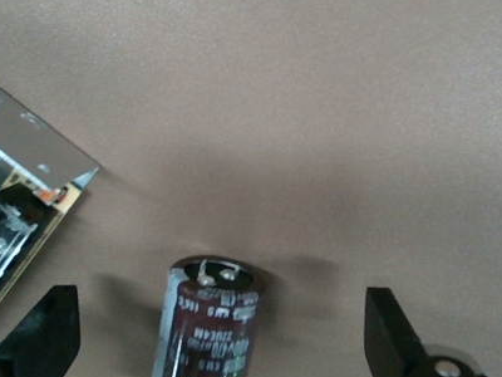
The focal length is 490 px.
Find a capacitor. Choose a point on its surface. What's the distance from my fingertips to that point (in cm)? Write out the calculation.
Where the fingertips would meet: at (221, 313), depth: about 16.4 cm
Capacitor: at (207, 328), depth: about 13.8 cm
Forward = object depth - fingertip depth = 13.8 - 16.4 = -2.6 cm
Right of the fingertips: about -0.2 cm
Down from the fingertips: about -0.6 cm
Straight-line distance = sqrt(forward^2 + right^2 + down^2) = sqrt((-2.6)^2 + (-0.2)^2 + (-0.6)^2) = 2.7 cm
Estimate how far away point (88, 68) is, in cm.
15.8
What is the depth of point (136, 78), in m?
0.158
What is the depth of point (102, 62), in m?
0.158
